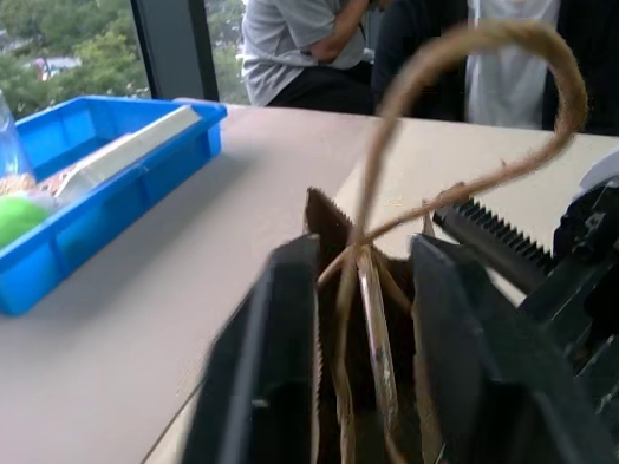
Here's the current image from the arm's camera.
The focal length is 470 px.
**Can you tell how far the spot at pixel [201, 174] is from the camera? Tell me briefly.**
The spot at pixel [201, 174] sits 0.534 m from the camera.

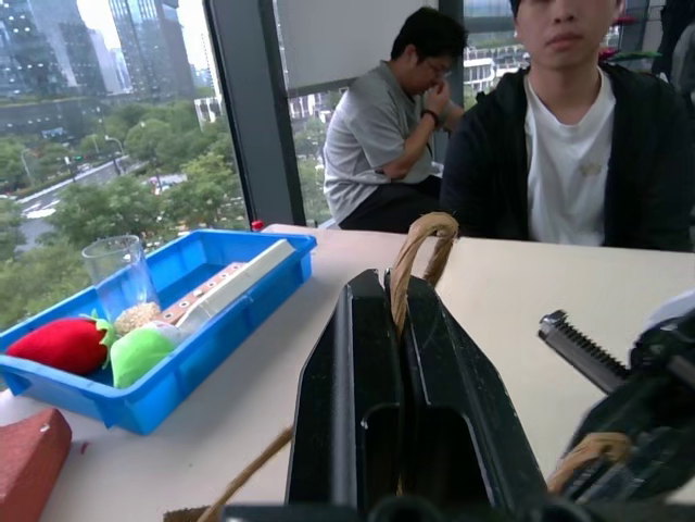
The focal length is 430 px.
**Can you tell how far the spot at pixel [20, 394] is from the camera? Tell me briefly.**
The spot at pixel [20, 394] sits 0.421 m from the camera.

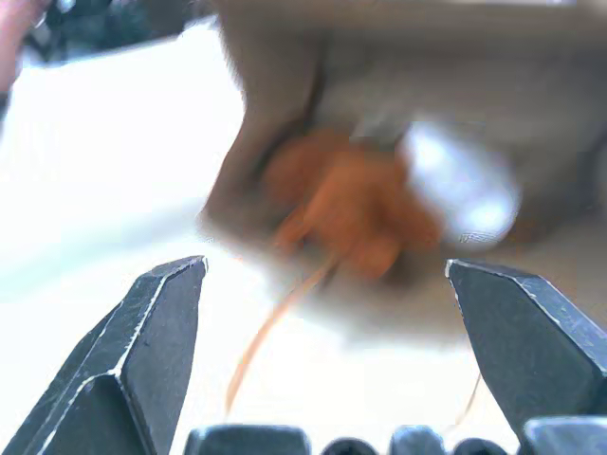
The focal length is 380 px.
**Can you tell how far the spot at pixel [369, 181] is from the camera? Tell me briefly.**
The spot at pixel [369, 181] sits 0.186 m from the camera.

